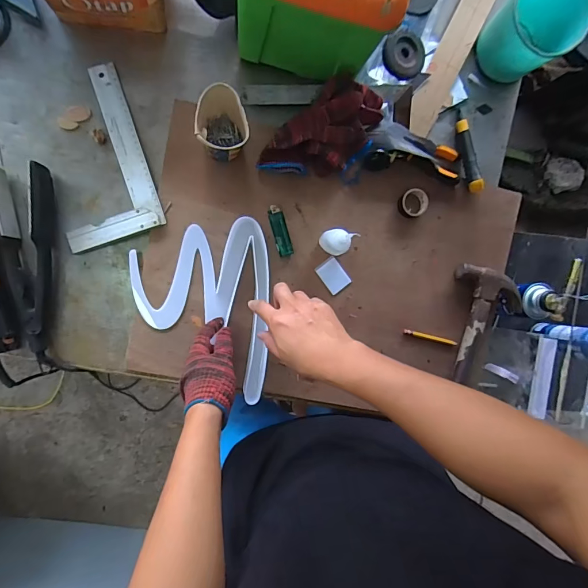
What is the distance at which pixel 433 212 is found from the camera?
2.161 feet

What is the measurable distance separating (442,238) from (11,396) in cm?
138.6

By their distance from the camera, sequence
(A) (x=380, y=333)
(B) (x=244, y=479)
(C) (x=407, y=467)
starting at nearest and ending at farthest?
1. (C) (x=407, y=467)
2. (B) (x=244, y=479)
3. (A) (x=380, y=333)

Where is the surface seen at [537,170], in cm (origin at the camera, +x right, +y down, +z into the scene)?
(83.6, -42.2, 139.5)

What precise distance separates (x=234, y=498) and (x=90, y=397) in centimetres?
97.4

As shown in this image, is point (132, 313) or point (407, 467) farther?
point (132, 313)

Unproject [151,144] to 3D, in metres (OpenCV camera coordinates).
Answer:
(-0.223, -0.228, 0.593)

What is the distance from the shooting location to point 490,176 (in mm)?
697

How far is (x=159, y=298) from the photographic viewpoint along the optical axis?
579mm

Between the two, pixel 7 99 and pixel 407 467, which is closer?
pixel 407 467

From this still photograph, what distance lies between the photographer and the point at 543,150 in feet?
4.652

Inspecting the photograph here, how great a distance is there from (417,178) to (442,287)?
188mm

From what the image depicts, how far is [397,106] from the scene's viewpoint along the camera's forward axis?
2.110 ft

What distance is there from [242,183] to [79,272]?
29.1 centimetres

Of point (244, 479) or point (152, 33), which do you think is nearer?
point (244, 479)

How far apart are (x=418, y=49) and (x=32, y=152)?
2.079ft

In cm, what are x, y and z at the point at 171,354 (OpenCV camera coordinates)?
(-19.4, 9.8, 58.3)

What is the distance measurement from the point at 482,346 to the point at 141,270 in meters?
0.579

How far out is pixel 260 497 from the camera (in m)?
0.467

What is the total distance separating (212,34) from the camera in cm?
63.9

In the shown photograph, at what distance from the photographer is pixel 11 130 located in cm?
56.6

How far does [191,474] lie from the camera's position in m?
0.393

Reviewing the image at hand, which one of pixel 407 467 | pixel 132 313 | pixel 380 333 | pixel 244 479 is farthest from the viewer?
pixel 380 333
